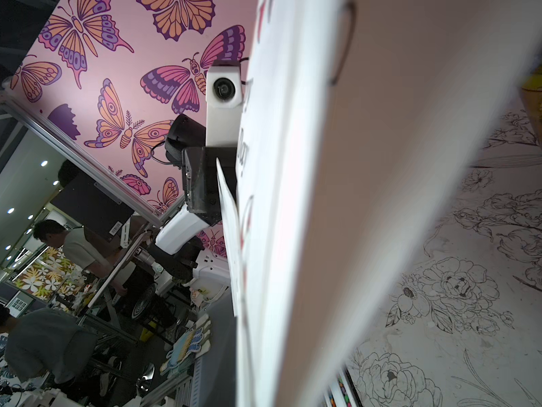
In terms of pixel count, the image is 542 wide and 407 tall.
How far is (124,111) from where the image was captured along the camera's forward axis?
24.65 inches

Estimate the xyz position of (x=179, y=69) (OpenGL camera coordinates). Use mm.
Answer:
(-260, 351, -612)

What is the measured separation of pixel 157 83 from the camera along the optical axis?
24.24 inches

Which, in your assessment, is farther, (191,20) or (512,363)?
(191,20)

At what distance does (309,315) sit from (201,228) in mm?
361

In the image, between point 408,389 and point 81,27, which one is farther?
point 81,27

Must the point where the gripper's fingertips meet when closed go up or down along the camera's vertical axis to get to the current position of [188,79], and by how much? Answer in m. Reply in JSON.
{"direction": "up", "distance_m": 0.380}

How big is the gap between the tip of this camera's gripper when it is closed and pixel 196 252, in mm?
485

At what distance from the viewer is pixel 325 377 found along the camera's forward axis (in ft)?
0.219

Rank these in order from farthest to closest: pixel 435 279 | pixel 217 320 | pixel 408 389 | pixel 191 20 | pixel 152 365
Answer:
pixel 152 365 > pixel 217 320 > pixel 191 20 > pixel 435 279 > pixel 408 389

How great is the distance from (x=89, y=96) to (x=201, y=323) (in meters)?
0.822

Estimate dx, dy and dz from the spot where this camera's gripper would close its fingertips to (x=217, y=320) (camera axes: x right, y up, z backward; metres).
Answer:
(-0.195, -0.364, -0.759)

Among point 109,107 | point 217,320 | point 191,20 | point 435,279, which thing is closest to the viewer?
point 435,279

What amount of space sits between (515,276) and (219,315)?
79.8 centimetres

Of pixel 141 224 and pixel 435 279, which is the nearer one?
pixel 435 279

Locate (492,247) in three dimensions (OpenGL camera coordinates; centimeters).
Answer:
(40.9, -7.5, -47.9)

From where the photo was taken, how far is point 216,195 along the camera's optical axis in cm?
25.1

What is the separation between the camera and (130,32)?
55.6 cm

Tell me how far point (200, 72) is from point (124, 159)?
348 mm

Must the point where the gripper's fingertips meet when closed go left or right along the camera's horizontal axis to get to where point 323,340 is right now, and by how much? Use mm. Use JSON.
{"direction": "right", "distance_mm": 30}

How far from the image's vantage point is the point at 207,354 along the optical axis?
776 millimetres

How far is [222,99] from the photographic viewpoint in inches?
8.70

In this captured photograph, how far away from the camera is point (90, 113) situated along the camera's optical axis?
2.002ft

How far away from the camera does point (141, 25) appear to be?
556 mm

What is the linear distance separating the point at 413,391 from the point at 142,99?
2.844 ft

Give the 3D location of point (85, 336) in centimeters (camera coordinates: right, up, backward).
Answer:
(-179.7, -119.9, -203.1)

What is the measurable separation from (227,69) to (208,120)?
5.1cm
